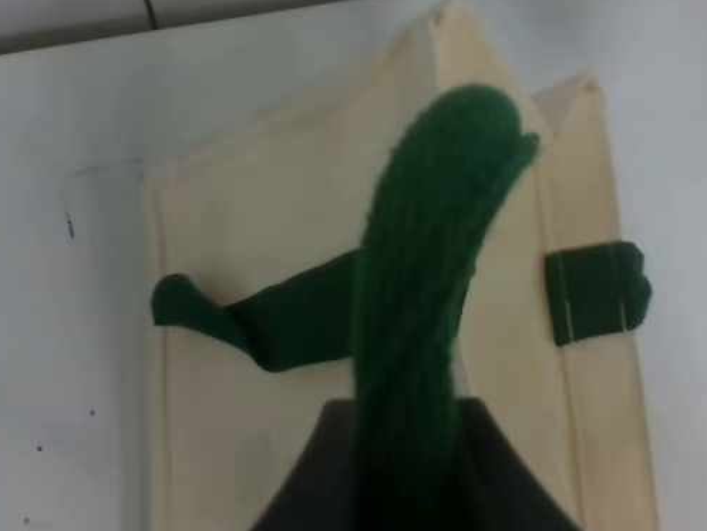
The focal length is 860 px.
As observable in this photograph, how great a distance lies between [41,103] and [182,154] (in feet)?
0.299

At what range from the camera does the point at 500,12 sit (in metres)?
0.546

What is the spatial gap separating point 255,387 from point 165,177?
14.2 centimetres

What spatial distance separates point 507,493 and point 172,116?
47.0 centimetres

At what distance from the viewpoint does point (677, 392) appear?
0.492 metres

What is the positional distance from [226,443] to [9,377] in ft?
0.423

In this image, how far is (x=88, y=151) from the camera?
1.696 feet

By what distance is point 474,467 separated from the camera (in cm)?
9.0

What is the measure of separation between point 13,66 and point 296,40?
0.563 feet

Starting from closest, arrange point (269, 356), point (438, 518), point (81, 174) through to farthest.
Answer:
1. point (438, 518)
2. point (269, 356)
3. point (81, 174)

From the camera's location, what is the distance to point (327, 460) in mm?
91

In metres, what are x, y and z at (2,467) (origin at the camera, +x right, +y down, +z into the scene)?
(-0.188, 0.108, 0.474)

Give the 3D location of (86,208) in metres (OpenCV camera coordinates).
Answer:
(-0.156, -0.033, 0.509)

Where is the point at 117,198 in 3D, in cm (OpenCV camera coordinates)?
(-13.8, -3.9, 51.0)

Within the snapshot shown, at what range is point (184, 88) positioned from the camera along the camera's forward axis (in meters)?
0.528

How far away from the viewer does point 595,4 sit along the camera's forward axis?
549 millimetres

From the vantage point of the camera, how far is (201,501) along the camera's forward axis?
1.521 feet

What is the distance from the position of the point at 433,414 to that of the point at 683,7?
529 millimetres

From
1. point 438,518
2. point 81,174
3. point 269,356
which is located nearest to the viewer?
point 438,518

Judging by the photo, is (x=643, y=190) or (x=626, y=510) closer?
(x=626, y=510)

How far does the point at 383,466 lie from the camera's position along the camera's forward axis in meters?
0.098
